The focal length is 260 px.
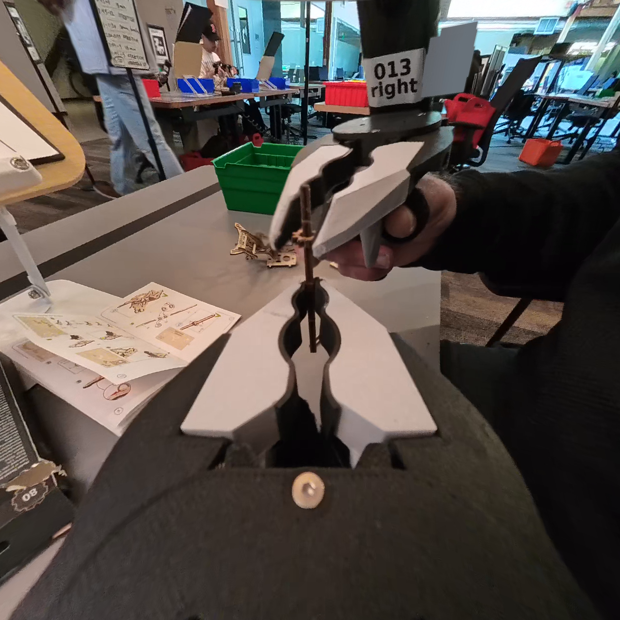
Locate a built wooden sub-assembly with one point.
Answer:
(261, 248)

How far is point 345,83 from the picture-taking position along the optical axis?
146.6 cm

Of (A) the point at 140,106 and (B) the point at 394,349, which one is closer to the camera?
(B) the point at 394,349

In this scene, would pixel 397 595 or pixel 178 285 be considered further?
pixel 178 285

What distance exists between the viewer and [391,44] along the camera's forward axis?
0.529 ft

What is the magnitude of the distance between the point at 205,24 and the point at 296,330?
3023mm

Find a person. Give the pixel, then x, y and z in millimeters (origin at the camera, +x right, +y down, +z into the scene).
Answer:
(127, 117), at (-1254, -1323, 1789)

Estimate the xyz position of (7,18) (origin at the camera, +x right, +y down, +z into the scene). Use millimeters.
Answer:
(-3638, -3502, 3129)

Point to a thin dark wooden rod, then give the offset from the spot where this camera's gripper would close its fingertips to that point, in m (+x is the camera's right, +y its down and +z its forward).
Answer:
(311, 322), offset (0.001, 0.022, -0.012)

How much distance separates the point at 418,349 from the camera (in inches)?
12.35

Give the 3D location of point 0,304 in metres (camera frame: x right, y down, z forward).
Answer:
(-0.423, -0.008, 0.356)

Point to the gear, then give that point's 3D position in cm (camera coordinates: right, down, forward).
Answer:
[303,237], at (-0.3, -3.2, 11.5)

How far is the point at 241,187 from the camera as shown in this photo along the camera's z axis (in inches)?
21.88

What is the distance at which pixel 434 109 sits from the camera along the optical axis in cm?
19.8

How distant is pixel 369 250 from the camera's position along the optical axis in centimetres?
15.0

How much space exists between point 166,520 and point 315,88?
535.0 centimetres

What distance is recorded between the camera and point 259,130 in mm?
3100

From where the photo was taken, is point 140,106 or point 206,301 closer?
point 206,301

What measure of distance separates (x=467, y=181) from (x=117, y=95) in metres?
2.40

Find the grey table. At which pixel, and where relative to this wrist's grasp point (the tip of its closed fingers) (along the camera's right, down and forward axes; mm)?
[174,241], offset (-256, -113, 339)

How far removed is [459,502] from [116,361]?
27.9 centimetres

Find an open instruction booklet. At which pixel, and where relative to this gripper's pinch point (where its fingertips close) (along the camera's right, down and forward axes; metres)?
(134, 332), offset (-0.214, 0.042, 0.165)

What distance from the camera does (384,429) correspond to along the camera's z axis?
6.3cm
